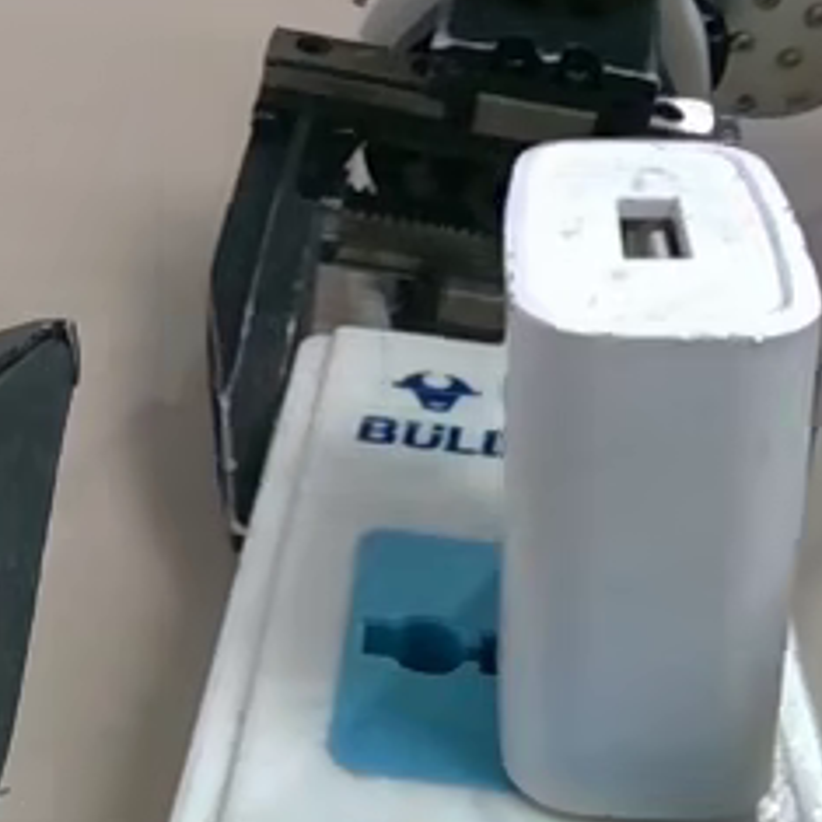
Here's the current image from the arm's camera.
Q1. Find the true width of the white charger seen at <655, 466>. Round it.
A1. The white charger seen at <655, 466> is approximately 1 inch in width.

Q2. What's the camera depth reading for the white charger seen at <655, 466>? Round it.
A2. The z-distance from the camera to the white charger seen at <655, 466> is 4 inches.

